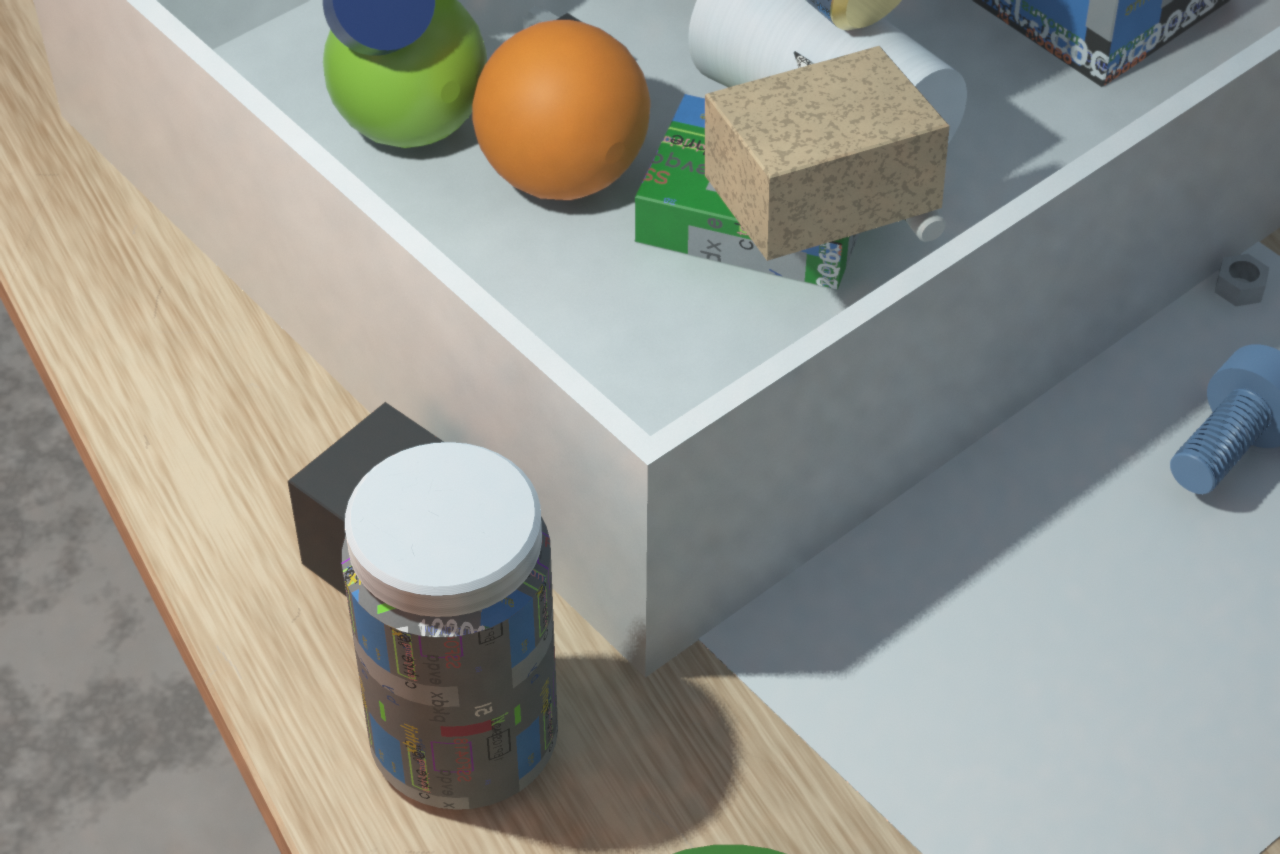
| the nut at x=1243, y=271 range from camera | 97 centimeters |
| the point at x=996, y=225 range from camera | 82 centimeters |
| the point at x=578, y=448 range from camera | 79 centimeters |
